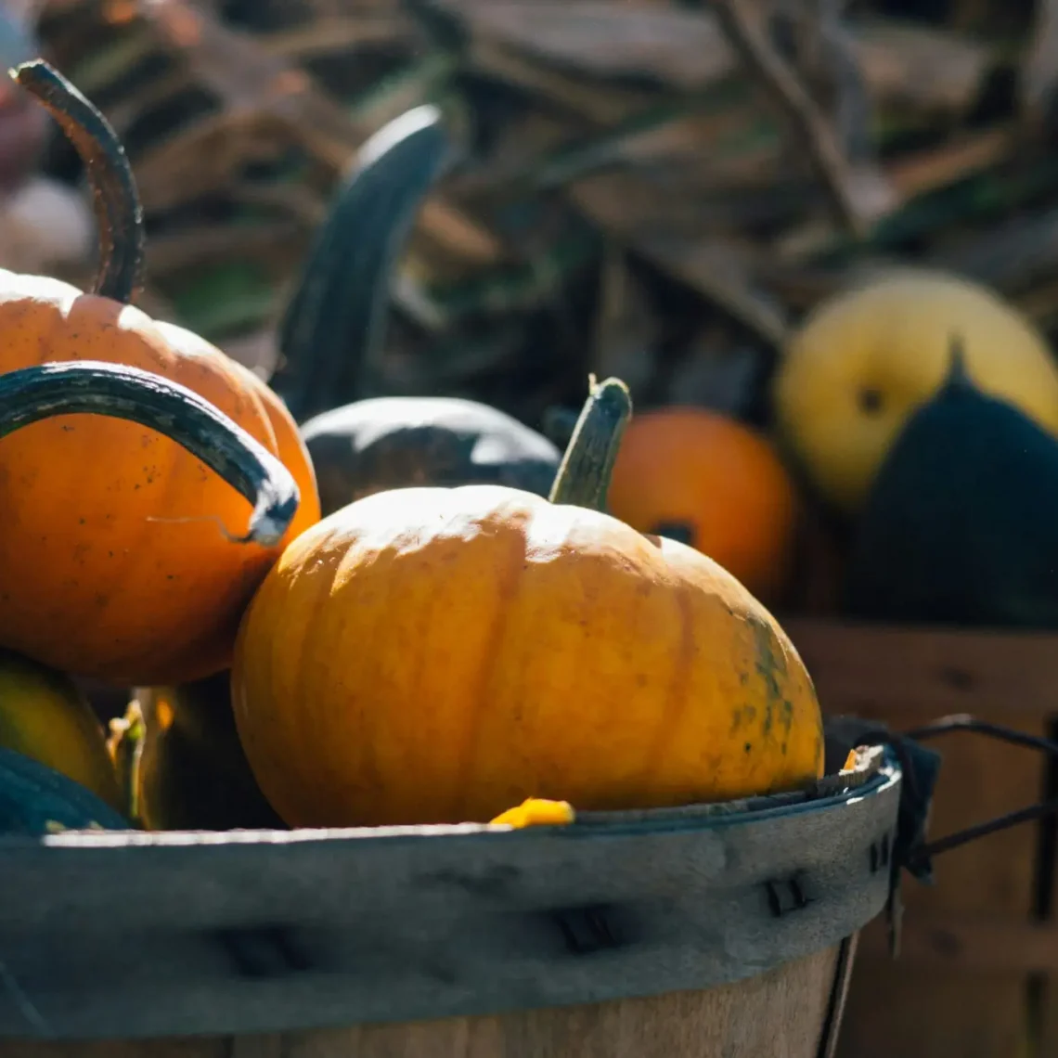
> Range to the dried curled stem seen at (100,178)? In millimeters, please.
The z-distance from the camera to the dried curled stem seen at (100,178) is 667 millimetres.
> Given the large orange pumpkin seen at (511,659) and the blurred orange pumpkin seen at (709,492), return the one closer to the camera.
The large orange pumpkin seen at (511,659) and the blurred orange pumpkin seen at (709,492) differ in depth, and the closer of them is the large orange pumpkin.
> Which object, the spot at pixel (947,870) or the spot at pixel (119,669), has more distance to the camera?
As for the spot at pixel (947,870) and the spot at pixel (119,669), the farther away is the spot at pixel (947,870).
